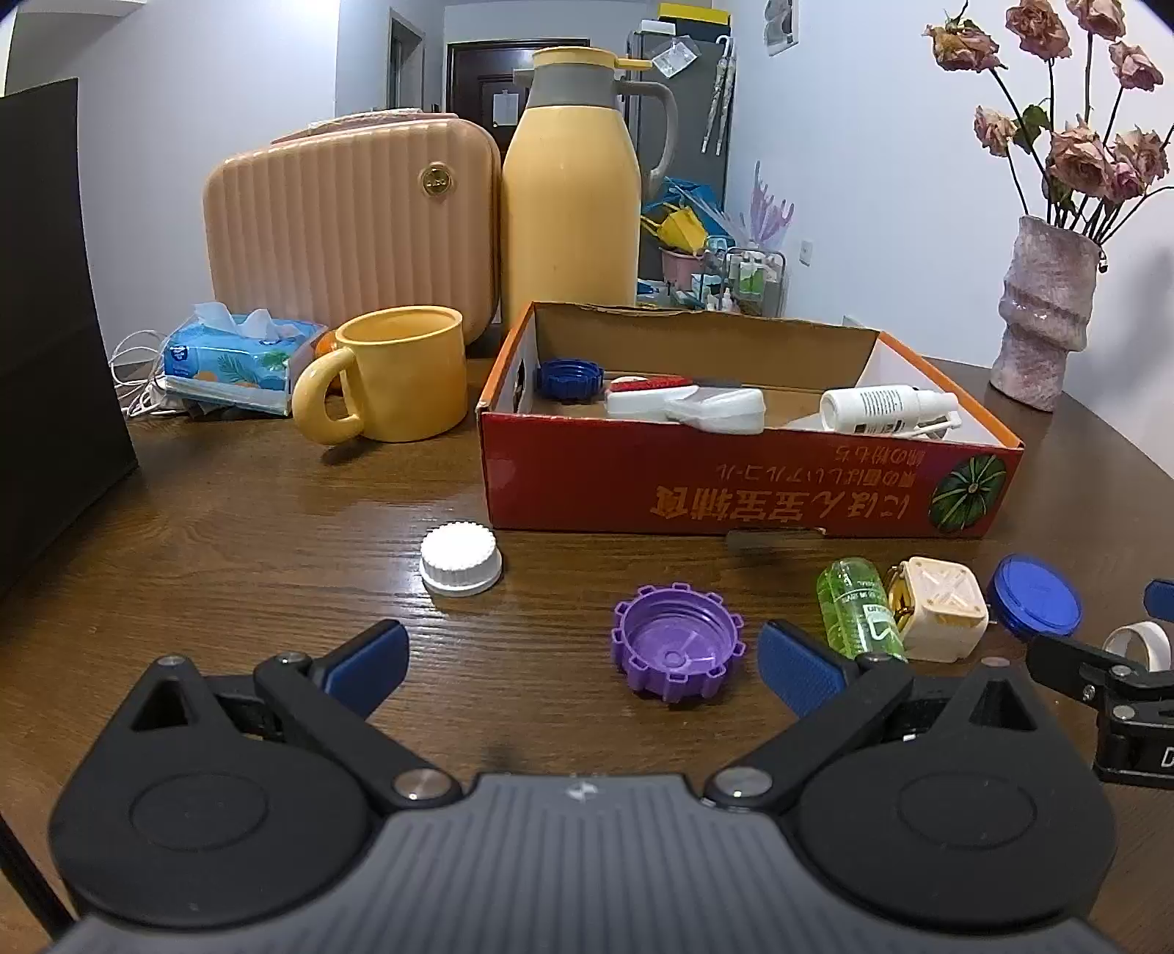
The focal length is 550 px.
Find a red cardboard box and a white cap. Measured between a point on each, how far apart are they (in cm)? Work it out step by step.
Red cardboard box: at (560, 465), depth ≈ 27.0 cm
White cap: at (458, 555), depth ≈ 25.5 cm
Difference in the image plane ≈ 6.4 cm
Depth difference = 27.0 − 25.5 = 1.5 cm
Straight-line distance = √(difference in the image plane² + depth difference²) = √(6.4² + 1.5²) = 6.6 cm
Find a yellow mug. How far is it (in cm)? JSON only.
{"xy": [397, 359], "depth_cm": 34.3}
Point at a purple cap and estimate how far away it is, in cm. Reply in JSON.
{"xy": [674, 641], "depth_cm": 22.4}
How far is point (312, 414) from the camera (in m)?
0.326
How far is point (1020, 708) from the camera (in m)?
0.066
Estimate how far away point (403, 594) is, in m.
0.252
